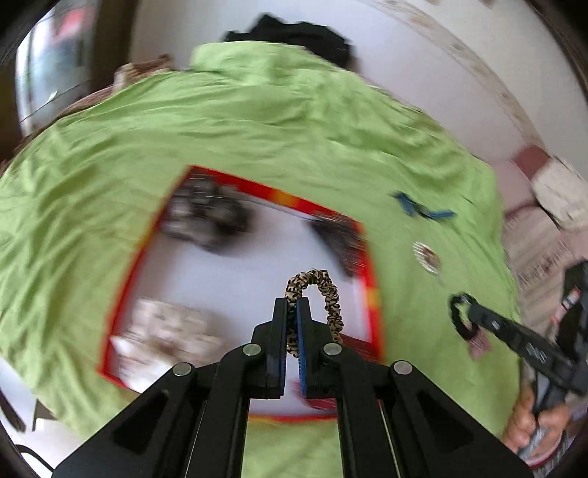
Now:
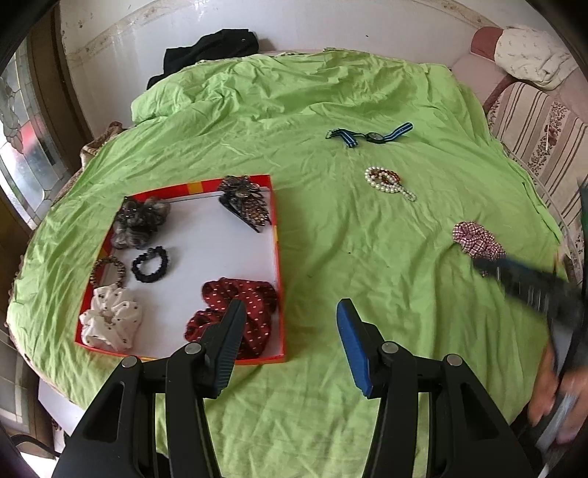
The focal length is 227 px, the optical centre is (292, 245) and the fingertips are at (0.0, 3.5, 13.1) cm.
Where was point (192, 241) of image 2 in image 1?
[280, 267]
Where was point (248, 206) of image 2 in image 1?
[349, 250]
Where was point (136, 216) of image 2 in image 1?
[224, 211]
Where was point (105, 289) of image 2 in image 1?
[168, 309]
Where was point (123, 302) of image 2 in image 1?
[198, 336]
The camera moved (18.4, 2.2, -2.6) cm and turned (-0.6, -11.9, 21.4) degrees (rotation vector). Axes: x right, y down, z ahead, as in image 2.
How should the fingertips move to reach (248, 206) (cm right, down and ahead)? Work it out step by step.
Match in image 1: (349, 250)
Lens distortion: small
With the camera's turn undone = (349, 250) rotated by (0.6, 11.9, -21.4) degrees = (399, 216)
Parallax in x = 399 - 248 = 151 px
Pixels from centre = 399 - 292 = 107 px
Depth = (focal length * move right - pixels from centre * move ahead) / parallax = (227 * 18.4 - 107 * (-2.6)) / 151 = (4176.8 - (-278.2)) / 151 = 4455 / 151 = 29.5 cm
Right of the camera ~ -5.8 cm
Down from the camera ~ -5.2 cm
Offset = (right, down, depth) - fingertips = (-5.8, -5.2, 29.5) - (0.0, 3.5, 13.1) = (-5.8, -8.7, 16.4) cm
Would the fingertips close on that exact spot? no
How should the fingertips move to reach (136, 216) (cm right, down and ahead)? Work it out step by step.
Match in image 1: (224, 211)
Lens distortion: too large to triangulate
Estimated depth ~ 25.8 cm
Right of the camera ~ -21.6 cm
Down from the camera ~ -4.0 cm
Offset = (right, down, depth) - fingertips = (-21.6, -4.0, 25.8) - (0.0, 3.5, 13.1) = (-21.6, -7.5, 12.7) cm
Would the fingertips close on that exact spot? no
